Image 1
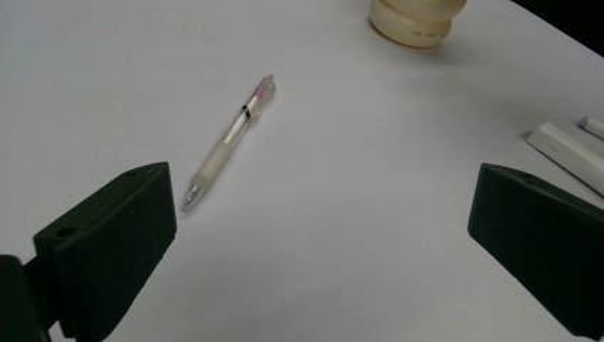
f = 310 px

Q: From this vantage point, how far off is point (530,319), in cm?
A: About 18.4 cm.
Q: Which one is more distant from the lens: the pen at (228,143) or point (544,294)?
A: The pen at (228,143).
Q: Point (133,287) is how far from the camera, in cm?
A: About 7.1 cm.
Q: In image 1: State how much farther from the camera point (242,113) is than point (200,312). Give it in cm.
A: About 8.3 cm.
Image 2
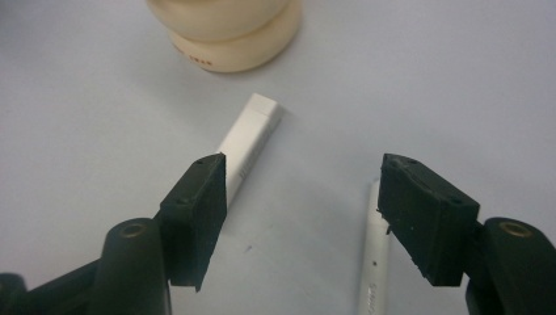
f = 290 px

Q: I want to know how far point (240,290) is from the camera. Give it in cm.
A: About 16.2 cm.
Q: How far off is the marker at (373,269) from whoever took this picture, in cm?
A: About 15.3 cm.
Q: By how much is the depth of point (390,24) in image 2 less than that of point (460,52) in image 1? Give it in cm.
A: 18.3 cm.
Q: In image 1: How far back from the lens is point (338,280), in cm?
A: About 17.6 cm.
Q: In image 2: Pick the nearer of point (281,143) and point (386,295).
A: Point (386,295).
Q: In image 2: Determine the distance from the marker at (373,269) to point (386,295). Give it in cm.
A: About 1.4 cm.
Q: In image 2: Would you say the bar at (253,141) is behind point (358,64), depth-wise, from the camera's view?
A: No.
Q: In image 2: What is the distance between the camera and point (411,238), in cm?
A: About 8.2 cm.
